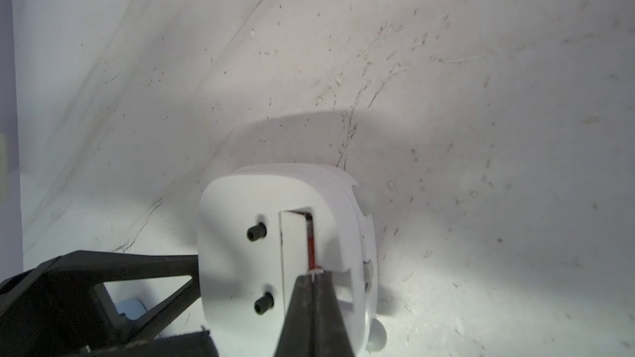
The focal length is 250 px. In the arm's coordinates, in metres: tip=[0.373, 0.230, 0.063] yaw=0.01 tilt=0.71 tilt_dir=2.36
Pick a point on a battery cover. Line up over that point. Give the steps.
Battery cover: pixel (294, 245)
Where the gripper would land: (357, 249)
Gap right in the image ≈ -0.013 m
Gap up in the image ≈ 0.011 m
Image right, in the arm's axes = (cos(yaw), sin(yaw)) = (cos(0.01), sin(0.01)) = (1.000, 0.010)
Image up, in the arm's axes = (-sin(yaw), cos(yaw)) = (-0.010, 1.000)
Move = gap right × image right + gap up × image up = -0.013 × (1.000, 0.010) + 0.011 × (-0.010, 1.000) = (-0.013, 0.011) m
Target = tip + move = (0.373, 0.230) + (-0.013, 0.011) = (0.360, 0.241) m
Distance to move = √((-0.013)² + 0.011²) = 0.017 m
Lined up to begin with (within 0.02 m)? 0.017 < 0.02, so yes
